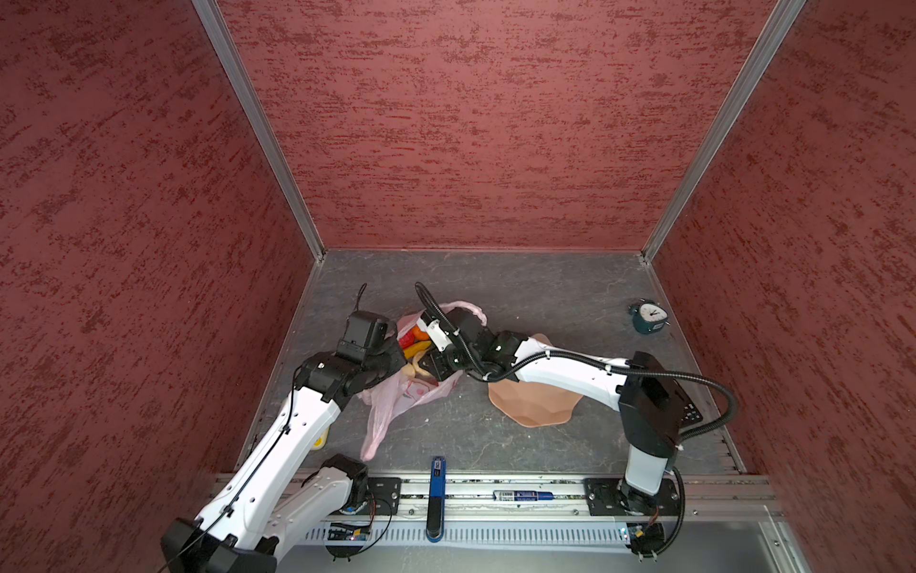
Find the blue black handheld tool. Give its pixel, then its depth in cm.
(434, 531), 67.2 cm
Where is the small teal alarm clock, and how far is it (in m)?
(649, 317), 1.019 m
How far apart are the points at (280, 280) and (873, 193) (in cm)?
133.1
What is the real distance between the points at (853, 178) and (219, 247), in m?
1.26
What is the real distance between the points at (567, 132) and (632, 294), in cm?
55.8
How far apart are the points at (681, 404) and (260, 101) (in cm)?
111.6
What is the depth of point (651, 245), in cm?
123.4
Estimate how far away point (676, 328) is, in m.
1.10
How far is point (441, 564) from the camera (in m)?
0.69
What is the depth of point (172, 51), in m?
0.66
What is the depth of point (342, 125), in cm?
91.7
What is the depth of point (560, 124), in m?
0.91
